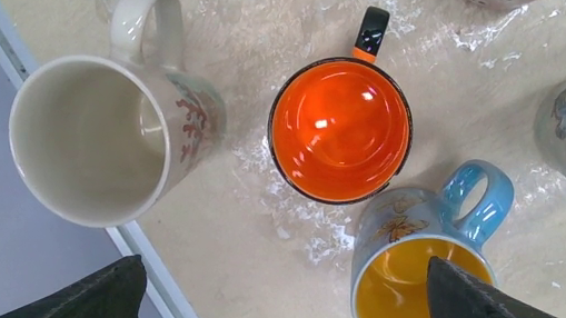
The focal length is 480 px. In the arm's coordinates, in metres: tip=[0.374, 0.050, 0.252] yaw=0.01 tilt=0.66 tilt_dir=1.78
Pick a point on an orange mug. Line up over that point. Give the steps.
Orange mug: at (340, 116)
Where the gripper would land: (342, 163)
Gap right in the image: about -0.003 m
Gap up in the image: about 0.036 m
Image right, in the arm's axes = (cos(yaw), sin(yaw)) = (cos(0.01), sin(0.01)) = (1.000, 0.010)
Image up, in the arm's axes = (-sin(yaw), cos(yaw)) = (-0.010, 1.000)
Move = gap right * image right + gap up * image up = -0.003 * (1.000, 0.010) + 0.036 * (-0.010, 1.000) = (-0.003, 0.036) m
New position = tip + move = (0.374, 0.050) + (-0.003, 0.036) = (0.371, 0.086) m
Distance to move = sqrt((-0.003)^2 + 0.036^2) = 0.036 m
Lined up before moving (within 0.02 m)? 0.036 >= 0.02, so no
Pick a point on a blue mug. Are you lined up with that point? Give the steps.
Blue mug: at (416, 229)
Where the gripper would land: (342, 163)
Gap right in the image: about 0.051 m
Gap up in the image: about -0.024 m
Image right, in the arm's axes = (cos(yaw), sin(yaw)) = (cos(0.01), sin(0.01)) = (1.000, 0.010)
Image up, in the arm's axes = (-sin(yaw), cos(yaw)) = (-0.010, 1.000)
Move = gap right * image right + gap up * image up = 0.051 * (1.000, 0.010) + (-0.024) * (-0.010, 1.000) = (0.051, -0.023) m
New position = tip + move = (0.374, 0.050) + (0.051, -0.023) = (0.425, 0.027) m
Distance to move = sqrt(0.051^2 + (-0.023)^2) = 0.056 m
Lined up (within 0.02 m)? 0.056 >= 0.02, so no
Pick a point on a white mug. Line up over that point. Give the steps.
White mug: at (115, 119)
Where the gripper would land: (342, 163)
Gap right in the image: about -0.167 m
Gap up in the image: about 0.033 m
Image right, in the arm's axes = (cos(yaw), sin(yaw)) = (cos(0.01), sin(0.01)) = (1.000, 0.010)
Image up, in the arm's axes = (-sin(yaw), cos(yaw)) = (-0.010, 1.000)
Move = gap right * image right + gap up * image up = -0.167 * (1.000, 0.010) + 0.033 * (-0.010, 1.000) = (-0.167, 0.031) m
New position = tip + move = (0.374, 0.050) + (-0.167, 0.031) = (0.207, 0.081) m
Distance to move = sqrt((-0.167)^2 + 0.031^2) = 0.170 m
Lined up before moving (within 0.02 m)? 0.170 >= 0.02, so no
